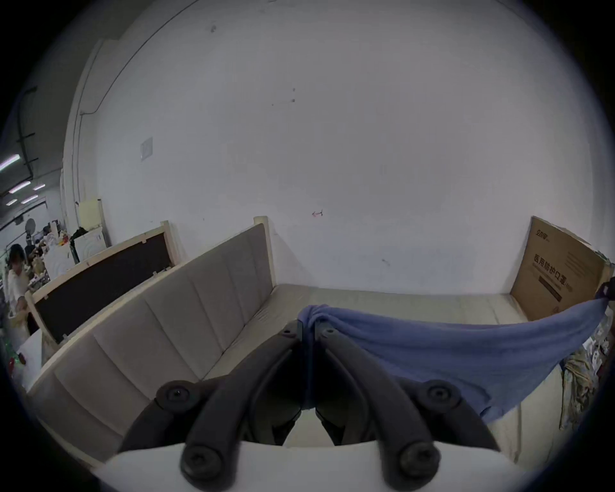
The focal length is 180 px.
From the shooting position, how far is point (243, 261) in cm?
68.7

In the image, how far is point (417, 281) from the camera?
2.591 ft

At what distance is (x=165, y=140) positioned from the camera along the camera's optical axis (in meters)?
0.871

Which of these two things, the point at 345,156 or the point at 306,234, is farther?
the point at 306,234

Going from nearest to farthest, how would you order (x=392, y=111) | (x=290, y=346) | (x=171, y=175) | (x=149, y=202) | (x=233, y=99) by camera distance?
(x=290, y=346), (x=392, y=111), (x=233, y=99), (x=171, y=175), (x=149, y=202)

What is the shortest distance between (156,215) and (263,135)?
1128 mm

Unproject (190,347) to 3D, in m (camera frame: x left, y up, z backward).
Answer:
(0.343, -0.294, -0.409)

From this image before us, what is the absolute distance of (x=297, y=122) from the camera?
68.2 centimetres

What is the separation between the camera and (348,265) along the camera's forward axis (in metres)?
0.862

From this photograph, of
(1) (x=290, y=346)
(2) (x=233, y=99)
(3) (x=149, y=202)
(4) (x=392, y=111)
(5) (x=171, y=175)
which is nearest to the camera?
(1) (x=290, y=346)

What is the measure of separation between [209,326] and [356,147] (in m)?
0.859

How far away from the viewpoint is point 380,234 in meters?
0.771

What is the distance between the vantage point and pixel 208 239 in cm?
104.7

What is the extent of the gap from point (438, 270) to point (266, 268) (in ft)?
2.800

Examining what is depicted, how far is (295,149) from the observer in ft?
2.400

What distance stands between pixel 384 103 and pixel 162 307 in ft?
3.370

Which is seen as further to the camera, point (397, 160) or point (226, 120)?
point (226, 120)

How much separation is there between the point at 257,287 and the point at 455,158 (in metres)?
1.050

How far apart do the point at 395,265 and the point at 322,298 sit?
0.385m

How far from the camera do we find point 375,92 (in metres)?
0.547

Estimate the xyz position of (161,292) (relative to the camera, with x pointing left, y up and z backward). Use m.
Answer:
(0.359, -0.113, -0.343)

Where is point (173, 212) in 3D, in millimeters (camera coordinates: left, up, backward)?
(961, 244, -1061)

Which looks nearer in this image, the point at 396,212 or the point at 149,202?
the point at 396,212
